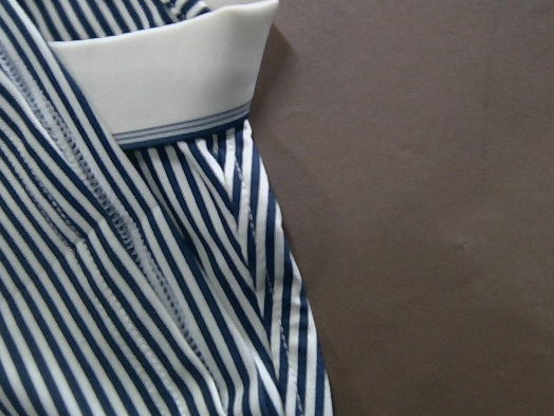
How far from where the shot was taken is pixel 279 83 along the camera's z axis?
0.583 ft

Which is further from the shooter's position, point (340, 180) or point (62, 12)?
point (62, 12)

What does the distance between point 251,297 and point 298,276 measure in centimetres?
1.8

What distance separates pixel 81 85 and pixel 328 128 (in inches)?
3.60

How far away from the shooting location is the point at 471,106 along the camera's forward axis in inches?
6.52

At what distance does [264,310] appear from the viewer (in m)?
0.165

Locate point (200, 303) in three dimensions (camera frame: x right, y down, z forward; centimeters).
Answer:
(-2.6, 3.2, 16.5)

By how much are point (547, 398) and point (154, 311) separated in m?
0.128

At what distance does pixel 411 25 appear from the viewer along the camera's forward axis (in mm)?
172

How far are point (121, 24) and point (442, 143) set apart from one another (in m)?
0.127

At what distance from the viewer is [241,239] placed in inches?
6.28

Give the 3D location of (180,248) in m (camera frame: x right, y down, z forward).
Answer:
(-0.034, 0.014, 0.170)

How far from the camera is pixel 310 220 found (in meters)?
0.169

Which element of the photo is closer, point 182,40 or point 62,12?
point 182,40

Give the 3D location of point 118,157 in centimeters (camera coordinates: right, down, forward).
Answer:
(-5.7, -1.8, 17.5)

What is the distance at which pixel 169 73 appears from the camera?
167 mm

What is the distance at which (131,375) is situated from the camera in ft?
0.538

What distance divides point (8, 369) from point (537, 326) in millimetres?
176

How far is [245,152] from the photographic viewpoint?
0.546ft
